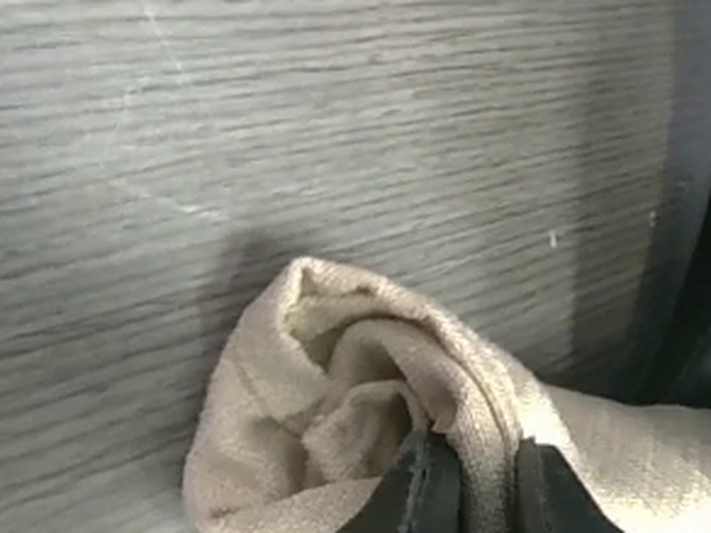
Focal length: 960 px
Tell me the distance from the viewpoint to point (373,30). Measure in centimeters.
About 15.0 cm.
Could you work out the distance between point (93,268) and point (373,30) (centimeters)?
About 5.5 cm.
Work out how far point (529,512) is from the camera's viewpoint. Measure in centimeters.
About 10.3 cm.
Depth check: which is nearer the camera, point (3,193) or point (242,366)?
Point (3,193).
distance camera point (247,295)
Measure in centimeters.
About 14.8 cm.
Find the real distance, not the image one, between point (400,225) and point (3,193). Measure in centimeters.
About 6.4 cm.
